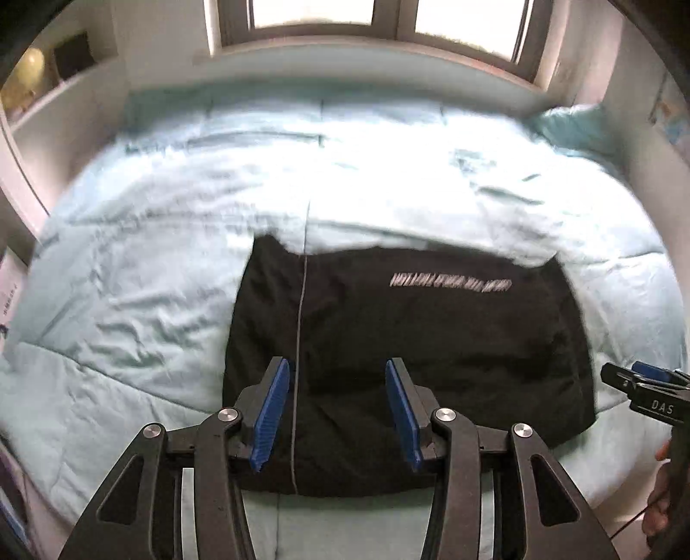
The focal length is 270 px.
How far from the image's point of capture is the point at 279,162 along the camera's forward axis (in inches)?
21.10

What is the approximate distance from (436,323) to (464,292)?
6.6 centimetres

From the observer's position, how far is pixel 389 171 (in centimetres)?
56.2

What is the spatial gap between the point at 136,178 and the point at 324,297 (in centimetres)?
62.7

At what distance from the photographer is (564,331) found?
32.1 cm

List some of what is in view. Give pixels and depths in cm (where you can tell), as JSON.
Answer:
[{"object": "window", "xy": [388, 21]}, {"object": "pale blue quilt", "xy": [151, 280], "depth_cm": 37.3}, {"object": "black garment", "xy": [413, 357], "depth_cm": 28.4}, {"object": "teal pillow", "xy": [573, 125]}]

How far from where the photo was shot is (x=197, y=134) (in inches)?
23.55

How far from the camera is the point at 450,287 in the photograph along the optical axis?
0.32m

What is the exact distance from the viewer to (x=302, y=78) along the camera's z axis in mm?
682

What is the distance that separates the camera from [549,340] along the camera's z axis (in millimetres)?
307

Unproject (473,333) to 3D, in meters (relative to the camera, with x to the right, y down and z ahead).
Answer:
(0.163, 0.051, 0.297)

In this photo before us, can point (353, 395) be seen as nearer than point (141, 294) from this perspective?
Yes

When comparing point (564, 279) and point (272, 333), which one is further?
point (564, 279)

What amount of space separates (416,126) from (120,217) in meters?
0.84

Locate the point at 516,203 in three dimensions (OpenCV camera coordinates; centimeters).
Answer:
(45.3, -22.8, 54.8)

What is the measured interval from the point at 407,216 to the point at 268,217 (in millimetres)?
267

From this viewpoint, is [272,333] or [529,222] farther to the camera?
[529,222]

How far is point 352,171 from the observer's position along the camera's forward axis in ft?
1.80
